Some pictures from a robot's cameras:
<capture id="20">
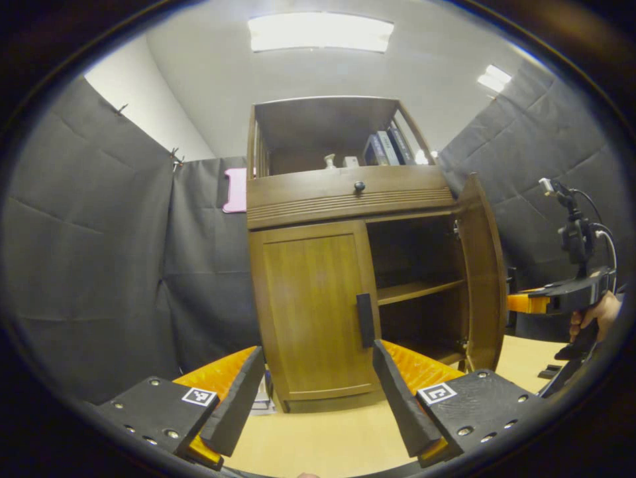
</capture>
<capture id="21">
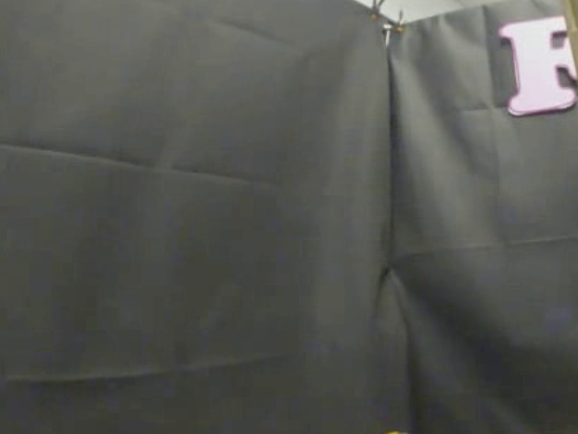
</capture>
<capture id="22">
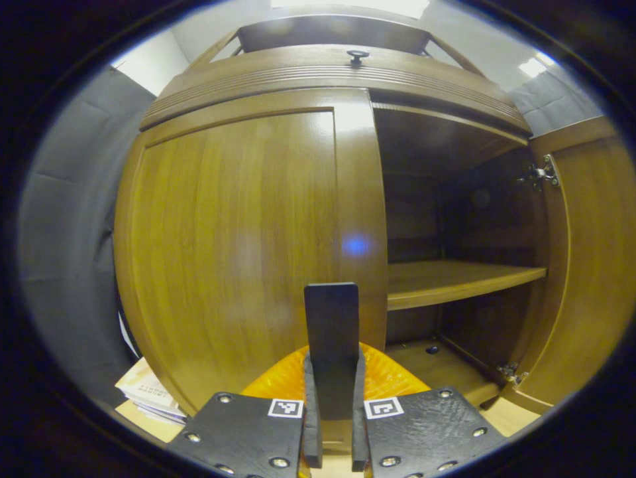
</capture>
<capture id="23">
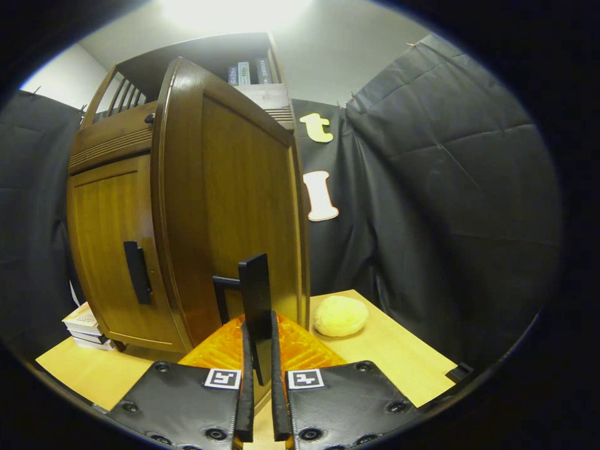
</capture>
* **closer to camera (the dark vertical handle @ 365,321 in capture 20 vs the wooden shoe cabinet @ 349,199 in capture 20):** the dark vertical handle
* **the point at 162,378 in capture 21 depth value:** 78.1 centimetres
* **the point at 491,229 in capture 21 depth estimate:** 91.1 centimetres
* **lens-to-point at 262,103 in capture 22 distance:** 15.8 centimetres
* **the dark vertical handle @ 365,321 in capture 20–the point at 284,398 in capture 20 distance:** 28.6 centimetres
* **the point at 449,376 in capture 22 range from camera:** 30.9 centimetres
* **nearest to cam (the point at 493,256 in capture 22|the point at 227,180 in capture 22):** the point at 227,180 in capture 22
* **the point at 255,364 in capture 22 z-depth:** 15.5 centimetres
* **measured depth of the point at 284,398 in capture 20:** 34.7 centimetres
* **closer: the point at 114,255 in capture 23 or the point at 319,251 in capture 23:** the point at 114,255 in capture 23
